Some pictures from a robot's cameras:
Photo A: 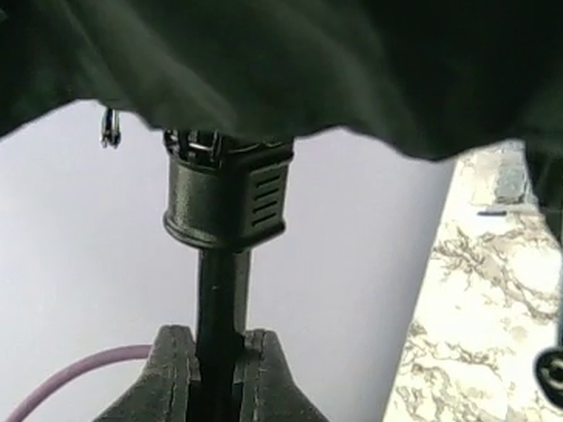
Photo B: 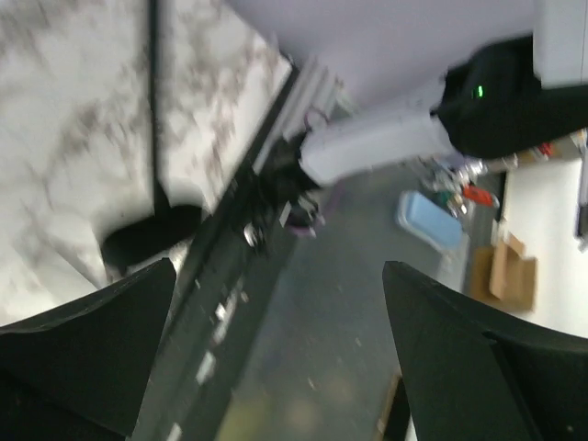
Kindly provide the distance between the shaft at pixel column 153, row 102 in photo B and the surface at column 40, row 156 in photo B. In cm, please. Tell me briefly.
My estimate is 17.0 centimeters.
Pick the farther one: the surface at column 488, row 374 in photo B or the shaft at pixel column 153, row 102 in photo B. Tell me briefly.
I'd go with the shaft at pixel column 153, row 102 in photo B.
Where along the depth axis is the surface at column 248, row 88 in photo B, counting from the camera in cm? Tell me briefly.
Approximately 63.9 centimeters.
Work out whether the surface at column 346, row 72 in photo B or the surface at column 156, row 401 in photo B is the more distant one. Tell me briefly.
Farther: the surface at column 346, row 72 in photo B
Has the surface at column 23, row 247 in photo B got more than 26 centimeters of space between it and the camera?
yes
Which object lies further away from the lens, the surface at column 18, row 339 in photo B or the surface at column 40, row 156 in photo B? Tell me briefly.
That would be the surface at column 40, row 156 in photo B.
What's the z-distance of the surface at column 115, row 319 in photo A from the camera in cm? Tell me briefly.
77.3 centimeters or so.
